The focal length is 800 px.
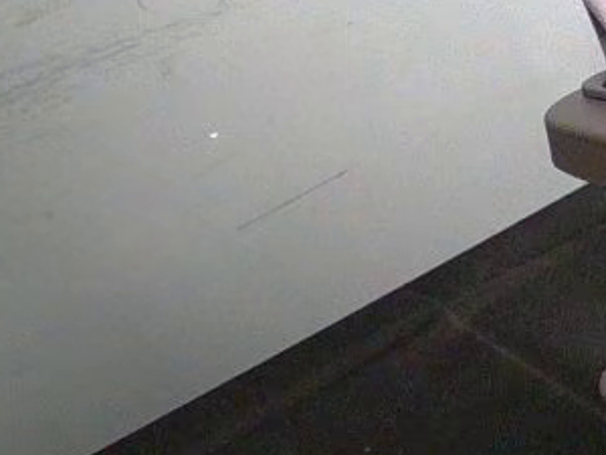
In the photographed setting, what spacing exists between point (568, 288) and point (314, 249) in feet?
1.267

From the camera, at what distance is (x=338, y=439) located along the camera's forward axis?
0.363 metres

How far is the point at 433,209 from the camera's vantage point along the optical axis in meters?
0.811

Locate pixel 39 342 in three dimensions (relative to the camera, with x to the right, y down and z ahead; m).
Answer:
(-0.234, 0.102, 0.688)

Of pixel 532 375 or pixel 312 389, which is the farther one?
pixel 312 389

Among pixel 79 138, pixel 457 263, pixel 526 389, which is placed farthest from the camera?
pixel 79 138

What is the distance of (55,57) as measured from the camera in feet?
2.054

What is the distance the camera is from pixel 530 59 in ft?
2.637

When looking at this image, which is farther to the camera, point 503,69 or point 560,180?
point 560,180

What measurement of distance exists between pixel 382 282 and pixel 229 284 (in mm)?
163

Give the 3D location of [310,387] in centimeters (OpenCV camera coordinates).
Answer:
(0.3, 8.0, 40.0)

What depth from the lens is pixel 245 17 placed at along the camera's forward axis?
2.227 ft

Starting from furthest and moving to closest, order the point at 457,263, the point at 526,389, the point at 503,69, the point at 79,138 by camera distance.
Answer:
the point at 503,69
the point at 79,138
the point at 457,263
the point at 526,389

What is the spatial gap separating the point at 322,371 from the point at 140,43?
36.0 centimetres

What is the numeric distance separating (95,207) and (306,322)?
0.242 metres

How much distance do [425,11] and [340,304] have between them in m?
0.290

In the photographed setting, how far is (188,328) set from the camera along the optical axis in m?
0.743

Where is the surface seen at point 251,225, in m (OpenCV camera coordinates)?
(-0.049, -0.002, 0.737)

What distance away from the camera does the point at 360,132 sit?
2.472ft

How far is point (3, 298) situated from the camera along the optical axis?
0.664 m

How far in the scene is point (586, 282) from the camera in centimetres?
40.5

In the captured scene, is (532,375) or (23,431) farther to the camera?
(23,431)

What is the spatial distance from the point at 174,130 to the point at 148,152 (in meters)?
0.030
